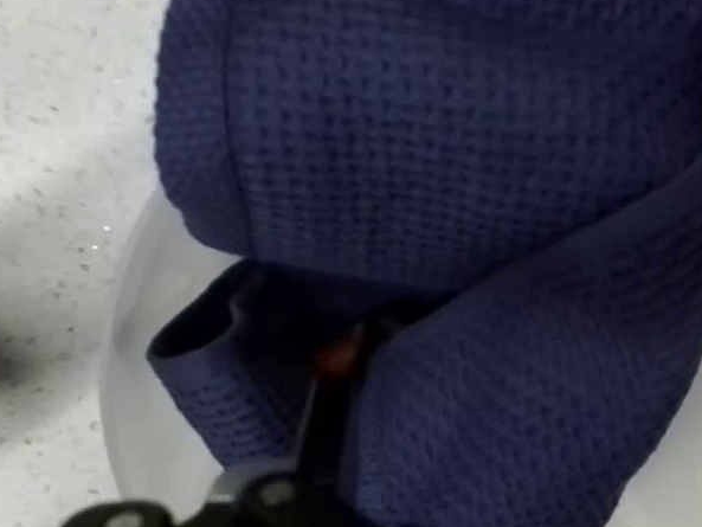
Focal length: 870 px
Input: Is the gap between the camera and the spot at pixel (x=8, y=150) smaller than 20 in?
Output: yes
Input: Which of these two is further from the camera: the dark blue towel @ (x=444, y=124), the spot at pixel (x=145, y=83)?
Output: That would be the spot at pixel (x=145, y=83).
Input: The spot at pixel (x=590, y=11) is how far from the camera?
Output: About 15.9 cm.
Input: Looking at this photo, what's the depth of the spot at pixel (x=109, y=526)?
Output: The spot at pixel (x=109, y=526) sits about 10.8 cm away.
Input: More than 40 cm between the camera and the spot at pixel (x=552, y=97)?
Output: no
